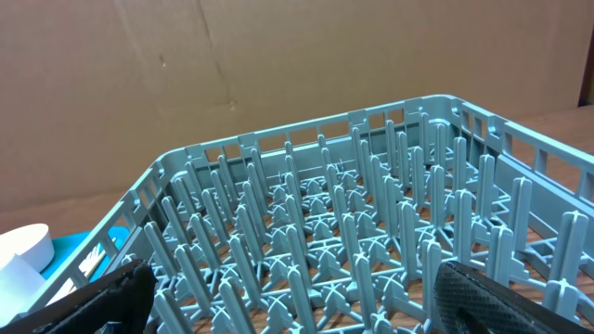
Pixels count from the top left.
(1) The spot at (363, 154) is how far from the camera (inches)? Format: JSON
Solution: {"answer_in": 17.8}
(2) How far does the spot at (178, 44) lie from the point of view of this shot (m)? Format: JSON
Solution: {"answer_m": 0.544}
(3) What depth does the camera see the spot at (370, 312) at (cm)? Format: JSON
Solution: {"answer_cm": 24.0}
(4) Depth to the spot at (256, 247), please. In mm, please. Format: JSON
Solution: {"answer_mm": 347}
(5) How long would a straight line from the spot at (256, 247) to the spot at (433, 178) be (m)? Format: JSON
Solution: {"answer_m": 0.209}
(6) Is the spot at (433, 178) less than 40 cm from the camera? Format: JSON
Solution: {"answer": true}
